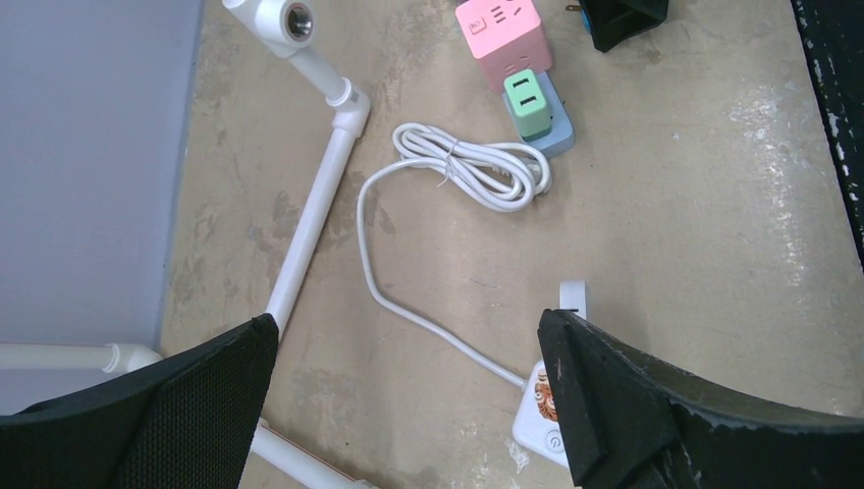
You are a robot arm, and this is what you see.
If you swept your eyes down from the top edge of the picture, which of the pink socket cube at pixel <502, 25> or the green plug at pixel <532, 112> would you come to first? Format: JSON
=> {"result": "the pink socket cube"}
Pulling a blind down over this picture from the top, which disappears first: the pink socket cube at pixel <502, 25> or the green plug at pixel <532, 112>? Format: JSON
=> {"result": "the pink socket cube"}
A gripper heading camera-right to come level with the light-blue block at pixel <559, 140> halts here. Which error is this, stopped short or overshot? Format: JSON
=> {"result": "stopped short"}
